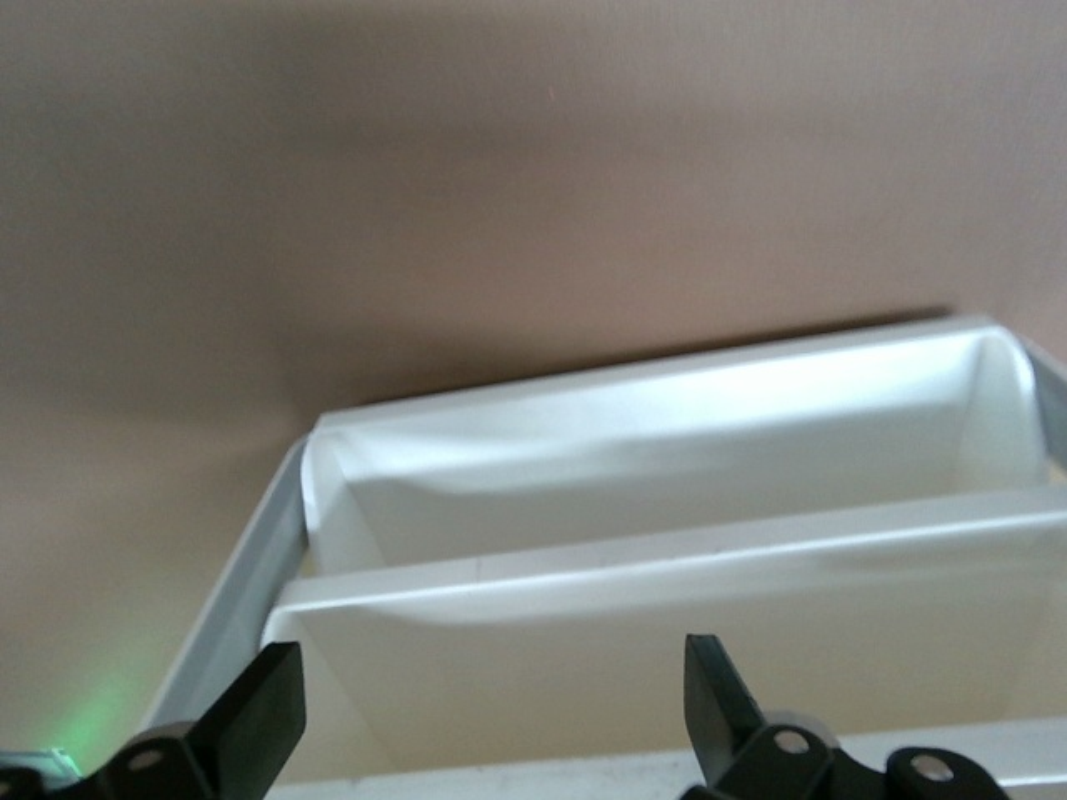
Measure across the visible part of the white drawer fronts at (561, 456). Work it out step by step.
Physical span ~ 25.6 cm
Edge pixels: (303, 489), (1034, 396)
Span in pixels = sqrt((1034 - 303)**2 + (489 - 396)**2) = 737 px
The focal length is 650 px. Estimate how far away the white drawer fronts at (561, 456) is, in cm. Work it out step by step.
Distance = focal length * physical span / span in pixels = 650 * 25.6 / 737 = 22.6 cm
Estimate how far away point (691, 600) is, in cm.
19.6
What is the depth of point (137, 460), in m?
0.283
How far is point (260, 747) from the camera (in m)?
0.127
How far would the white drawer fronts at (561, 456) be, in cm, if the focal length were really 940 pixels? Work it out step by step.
Distance = focal length * physical span / span in pixels = 940 * 25.6 / 737 = 32.7 cm
